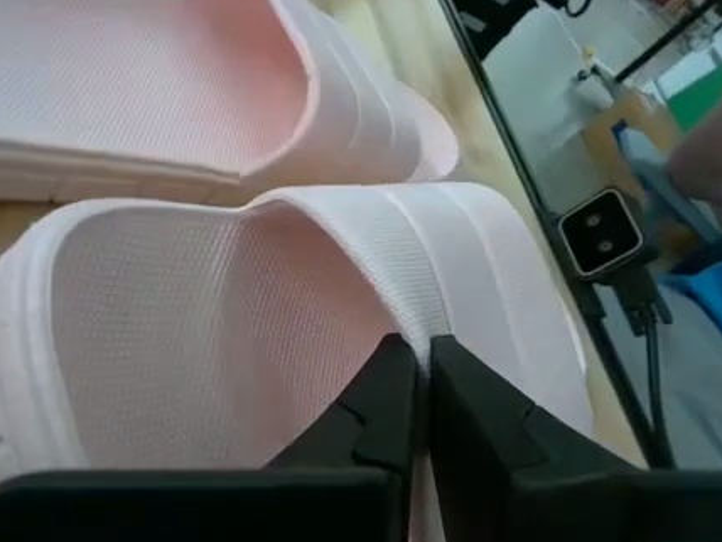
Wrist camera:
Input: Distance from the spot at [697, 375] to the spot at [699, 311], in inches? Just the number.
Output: 4.3
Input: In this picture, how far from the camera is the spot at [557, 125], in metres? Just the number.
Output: 3.229
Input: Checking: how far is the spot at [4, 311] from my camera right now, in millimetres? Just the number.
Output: 89
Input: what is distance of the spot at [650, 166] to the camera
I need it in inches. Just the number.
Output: 32.8
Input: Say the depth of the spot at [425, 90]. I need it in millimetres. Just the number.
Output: 373
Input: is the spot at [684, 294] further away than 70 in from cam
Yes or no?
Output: no
